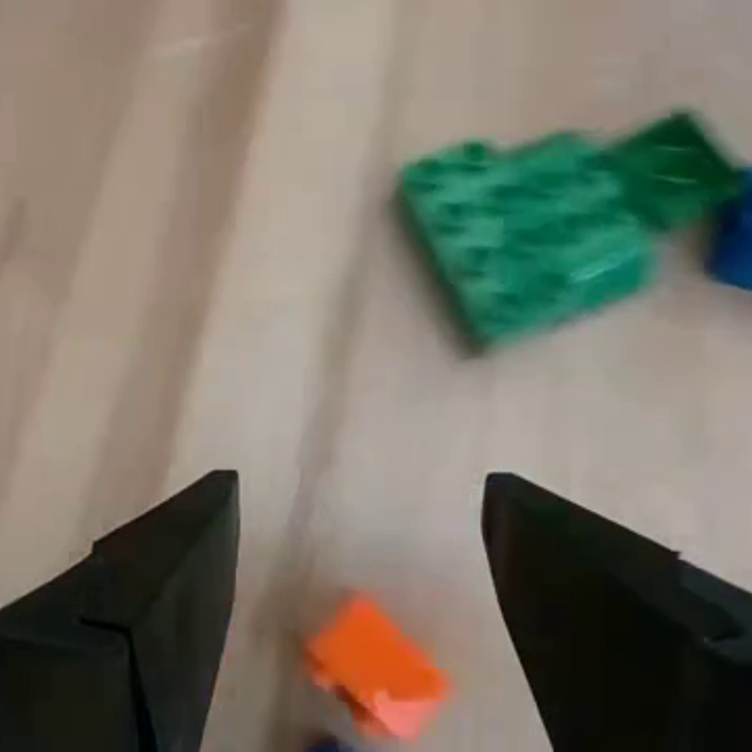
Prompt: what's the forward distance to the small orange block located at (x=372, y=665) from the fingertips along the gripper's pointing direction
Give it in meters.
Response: 0.034m.

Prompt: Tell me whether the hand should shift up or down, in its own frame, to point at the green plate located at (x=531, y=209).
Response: Up.

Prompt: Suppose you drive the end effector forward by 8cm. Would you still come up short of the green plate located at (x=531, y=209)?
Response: Yep.

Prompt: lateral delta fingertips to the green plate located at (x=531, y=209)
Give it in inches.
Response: 2.3in right.

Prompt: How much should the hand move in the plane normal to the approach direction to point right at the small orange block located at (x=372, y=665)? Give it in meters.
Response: 0.006m right / 0.067m down.

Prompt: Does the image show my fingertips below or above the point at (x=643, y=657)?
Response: Above.

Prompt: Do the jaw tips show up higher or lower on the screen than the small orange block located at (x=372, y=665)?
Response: Higher.

